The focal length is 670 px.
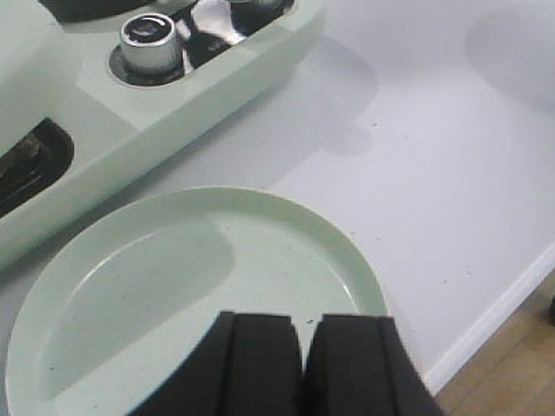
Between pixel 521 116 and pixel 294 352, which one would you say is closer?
pixel 294 352

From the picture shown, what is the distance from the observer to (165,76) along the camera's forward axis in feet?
1.28

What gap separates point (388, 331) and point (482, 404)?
1196 millimetres

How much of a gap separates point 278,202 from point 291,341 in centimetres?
27.9

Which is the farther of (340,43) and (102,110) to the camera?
(340,43)

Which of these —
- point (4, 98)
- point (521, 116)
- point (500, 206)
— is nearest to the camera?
point (4, 98)

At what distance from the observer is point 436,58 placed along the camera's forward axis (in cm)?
49.2

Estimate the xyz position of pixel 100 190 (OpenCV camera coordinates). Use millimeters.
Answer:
(-95, -10, 370)

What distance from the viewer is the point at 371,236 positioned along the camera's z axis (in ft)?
1.28

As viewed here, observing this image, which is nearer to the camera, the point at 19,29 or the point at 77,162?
the point at 19,29

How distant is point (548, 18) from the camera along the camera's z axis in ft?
1.70

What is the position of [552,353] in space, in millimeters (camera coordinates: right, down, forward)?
(521, 275, 1257)

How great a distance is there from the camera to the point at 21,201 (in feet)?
1.11

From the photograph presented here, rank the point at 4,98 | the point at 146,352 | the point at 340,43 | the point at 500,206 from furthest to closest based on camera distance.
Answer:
1. the point at 340,43
2. the point at 500,206
3. the point at 146,352
4. the point at 4,98

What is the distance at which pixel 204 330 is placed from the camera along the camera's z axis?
0.35 m

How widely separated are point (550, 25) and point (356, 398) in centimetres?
49.8

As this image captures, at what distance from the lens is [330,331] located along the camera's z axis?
4.17 inches

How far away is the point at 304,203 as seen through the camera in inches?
16.09

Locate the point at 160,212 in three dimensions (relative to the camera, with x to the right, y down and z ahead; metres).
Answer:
(-0.067, 0.002, 0.386)

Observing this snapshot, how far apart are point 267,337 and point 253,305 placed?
0.26 m

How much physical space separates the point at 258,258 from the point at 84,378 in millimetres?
109

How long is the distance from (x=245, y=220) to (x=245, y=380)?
0.978 ft

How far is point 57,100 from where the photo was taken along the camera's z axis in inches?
12.54
